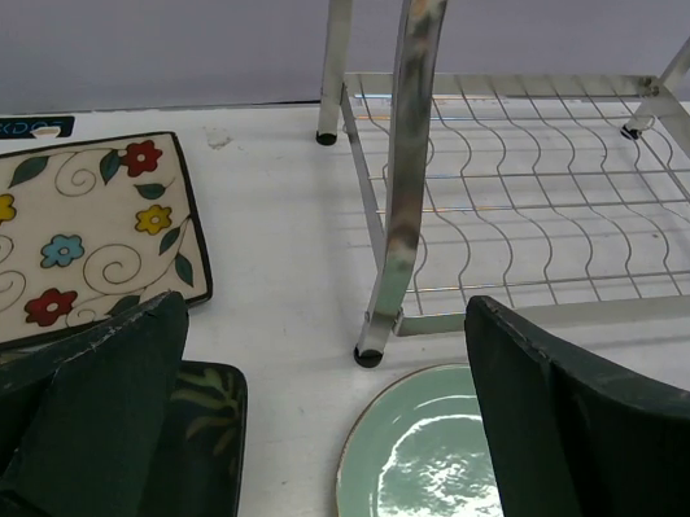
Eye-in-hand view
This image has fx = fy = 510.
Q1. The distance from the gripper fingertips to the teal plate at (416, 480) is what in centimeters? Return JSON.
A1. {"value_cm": 26.2}

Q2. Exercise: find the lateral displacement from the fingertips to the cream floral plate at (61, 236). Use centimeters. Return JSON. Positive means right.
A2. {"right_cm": -24.2}

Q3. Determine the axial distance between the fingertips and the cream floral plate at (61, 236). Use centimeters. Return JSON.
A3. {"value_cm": 20.6}

